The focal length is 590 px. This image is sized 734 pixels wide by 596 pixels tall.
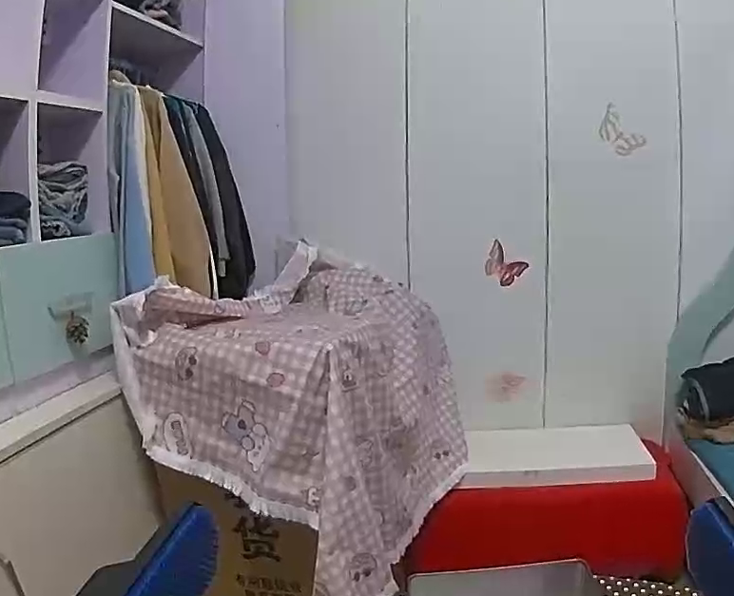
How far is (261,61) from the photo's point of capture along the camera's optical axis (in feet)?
5.401

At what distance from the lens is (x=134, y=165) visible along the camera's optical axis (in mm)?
1238

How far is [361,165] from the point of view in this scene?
1699mm

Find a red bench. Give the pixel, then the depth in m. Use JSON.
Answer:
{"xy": [551, 520], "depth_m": 1.366}

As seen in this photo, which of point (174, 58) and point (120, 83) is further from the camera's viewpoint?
point (174, 58)

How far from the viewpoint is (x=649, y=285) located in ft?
5.167

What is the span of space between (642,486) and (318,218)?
3.857 feet

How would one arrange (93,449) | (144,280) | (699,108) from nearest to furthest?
(93,449), (144,280), (699,108)

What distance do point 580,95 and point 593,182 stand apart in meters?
0.261

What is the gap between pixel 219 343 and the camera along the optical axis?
1.071 m

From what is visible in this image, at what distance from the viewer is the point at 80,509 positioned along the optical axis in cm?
91.9

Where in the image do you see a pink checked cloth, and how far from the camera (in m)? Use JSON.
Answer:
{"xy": [294, 407], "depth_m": 0.989}

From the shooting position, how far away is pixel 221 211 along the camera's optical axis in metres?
1.550

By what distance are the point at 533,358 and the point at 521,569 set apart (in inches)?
51.88

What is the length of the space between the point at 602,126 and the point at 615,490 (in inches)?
39.85

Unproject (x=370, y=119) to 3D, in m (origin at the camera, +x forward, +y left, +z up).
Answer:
(1.676, 0.000, 0.523)

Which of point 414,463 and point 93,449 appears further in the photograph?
point 414,463

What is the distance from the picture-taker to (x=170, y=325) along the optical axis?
3.865 feet

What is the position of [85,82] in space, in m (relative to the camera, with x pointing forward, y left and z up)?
(1.203, 0.672, 0.505)
